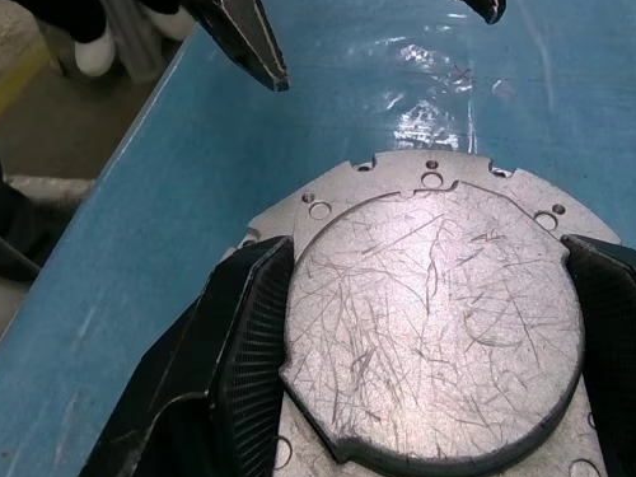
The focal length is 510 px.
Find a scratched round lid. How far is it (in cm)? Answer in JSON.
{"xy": [435, 332], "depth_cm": 8.3}
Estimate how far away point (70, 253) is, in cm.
16.5
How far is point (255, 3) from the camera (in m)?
0.10
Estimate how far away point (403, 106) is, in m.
0.21
